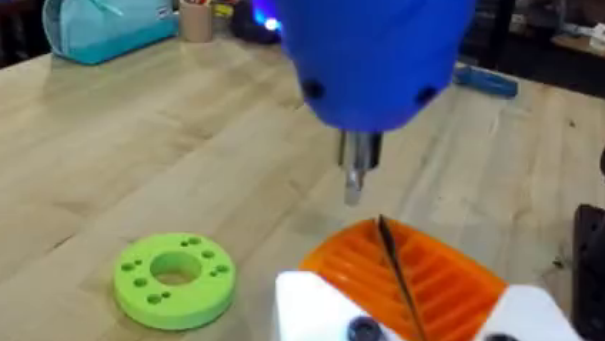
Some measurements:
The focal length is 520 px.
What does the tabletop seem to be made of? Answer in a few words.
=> Light-coloured wood
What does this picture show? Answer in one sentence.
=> A blue tool with a metal tip hangs over a wooden table, with a bright green ring-shaped part on the left and an orange and white gripper at the bottom.
Looking at this photo, would you say the spot at pixel (x=27, y=166) is nearer to the camera than the point at (x=373, y=23)?
=> nope
Could you work out the distance between the spot at pixel (x=458, y=151) and the point at (x=373, y=23), in centimeters? Answer in a sentence.
=> The 3D distance between the spot at pixel (x=458, y=151) and the point at (x=373, y=23) comes to 54.9cm.
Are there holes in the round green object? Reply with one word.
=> Yes
Which has the larger depth value, the spot at pixel (x=63, y=230) or the spot at pixel (x=320, y=220)? Answer in a sentence.
=> As for the spot at pixel (x=63, y=230) and the spot at pixel (x=320, y=220), the farther away is the spot at pixel (x=320, y=220).
